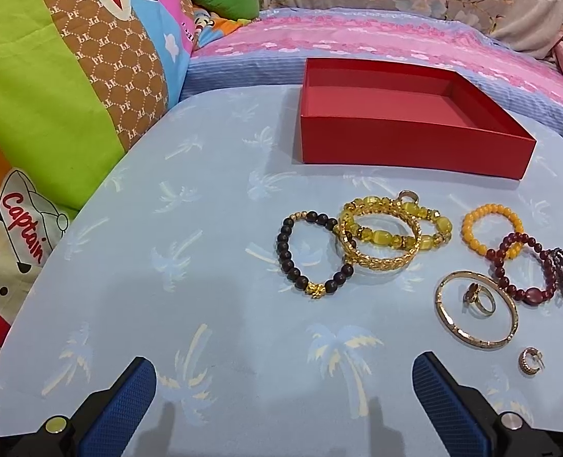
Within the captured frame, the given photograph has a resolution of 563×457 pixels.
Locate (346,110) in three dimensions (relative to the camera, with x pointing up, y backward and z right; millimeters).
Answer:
(153, -383, 83)

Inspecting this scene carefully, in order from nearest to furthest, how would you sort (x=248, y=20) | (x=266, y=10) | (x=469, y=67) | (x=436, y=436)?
(x=436, y=436)
(x=469, y=67)
(x=248, y=20)
(x=266, y=10)

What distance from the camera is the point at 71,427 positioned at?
57 millimetres

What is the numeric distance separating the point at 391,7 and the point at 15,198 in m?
1.34

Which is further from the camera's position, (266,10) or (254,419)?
(266,10)

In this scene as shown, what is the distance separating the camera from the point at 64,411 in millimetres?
133

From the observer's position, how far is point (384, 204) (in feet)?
0.78

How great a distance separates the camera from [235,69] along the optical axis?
517 millimetres

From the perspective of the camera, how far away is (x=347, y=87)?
45.0 cm

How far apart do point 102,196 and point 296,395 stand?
0.875ft

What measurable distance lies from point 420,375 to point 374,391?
51 mm

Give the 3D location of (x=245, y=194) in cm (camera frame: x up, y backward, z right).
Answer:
(2.9, -26.5, -3.0)

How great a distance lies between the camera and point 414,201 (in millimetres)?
247

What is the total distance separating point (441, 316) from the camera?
168mm

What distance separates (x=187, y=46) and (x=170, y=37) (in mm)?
80

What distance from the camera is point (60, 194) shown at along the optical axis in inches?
11.16

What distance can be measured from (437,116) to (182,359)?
41.5 centimetres

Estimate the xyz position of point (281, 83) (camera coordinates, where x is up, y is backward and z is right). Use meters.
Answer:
(0.256, -0.516, 0.000)

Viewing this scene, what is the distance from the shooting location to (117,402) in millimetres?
75

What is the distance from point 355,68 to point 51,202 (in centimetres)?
44.8

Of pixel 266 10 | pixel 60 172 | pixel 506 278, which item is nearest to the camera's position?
pixel 506 278

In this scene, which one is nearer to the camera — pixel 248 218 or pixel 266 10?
pixel 248 218

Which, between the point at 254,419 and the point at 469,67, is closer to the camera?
the point at 254,419
